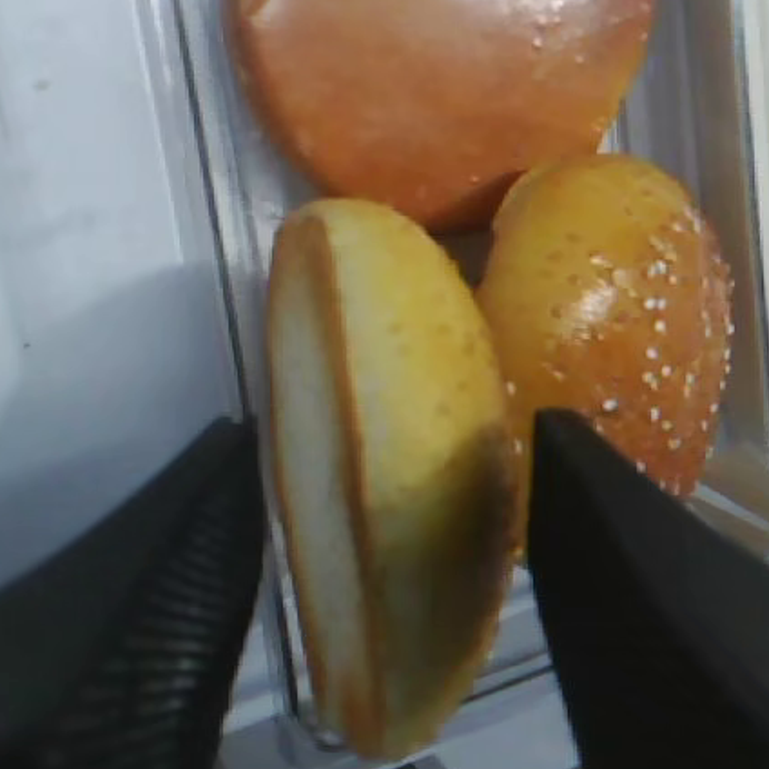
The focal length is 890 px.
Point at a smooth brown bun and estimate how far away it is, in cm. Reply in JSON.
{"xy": [428, 55], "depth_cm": 18.0}
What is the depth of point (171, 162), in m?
0.187
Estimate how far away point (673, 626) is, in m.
0.069
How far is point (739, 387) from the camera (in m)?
0.238
